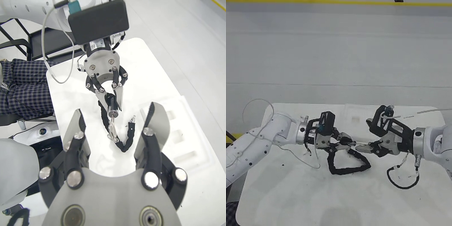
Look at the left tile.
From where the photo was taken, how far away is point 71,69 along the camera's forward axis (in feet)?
1.714

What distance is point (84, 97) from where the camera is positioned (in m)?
0.508

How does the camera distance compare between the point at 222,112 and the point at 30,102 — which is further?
the point at 222,112

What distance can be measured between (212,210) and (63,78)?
908 millimetres

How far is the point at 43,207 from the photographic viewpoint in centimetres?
62.2

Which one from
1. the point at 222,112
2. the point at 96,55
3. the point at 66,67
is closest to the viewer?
the point at 96,55

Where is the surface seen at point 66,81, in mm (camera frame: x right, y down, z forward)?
(-246, -164, 534)

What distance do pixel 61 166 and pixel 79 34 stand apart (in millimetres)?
141

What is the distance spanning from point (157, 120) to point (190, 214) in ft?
1.786

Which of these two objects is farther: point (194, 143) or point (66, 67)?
point (66, 67)

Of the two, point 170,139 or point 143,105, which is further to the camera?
point 143,105

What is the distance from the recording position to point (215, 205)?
35.6 centimetres

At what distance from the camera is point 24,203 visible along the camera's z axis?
62.6 cm

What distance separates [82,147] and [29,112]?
696 mm

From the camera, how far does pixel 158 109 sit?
0.098 meters

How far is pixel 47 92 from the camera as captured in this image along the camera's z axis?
0.580 metres

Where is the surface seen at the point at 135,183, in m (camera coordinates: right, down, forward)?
(0.013, 0.039, 0.057)

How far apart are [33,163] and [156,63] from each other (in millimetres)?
730

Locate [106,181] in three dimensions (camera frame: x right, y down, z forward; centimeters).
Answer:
(-0.4, 3.9, 5.9)

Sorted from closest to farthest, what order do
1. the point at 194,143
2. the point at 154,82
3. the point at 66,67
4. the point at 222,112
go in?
the point at 194,143 → the point at 154,82 → the point at 66,67 → the point at 222,112

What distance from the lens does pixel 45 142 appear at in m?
0.718

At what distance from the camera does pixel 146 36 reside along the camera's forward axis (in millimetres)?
1295

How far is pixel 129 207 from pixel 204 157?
518 mm
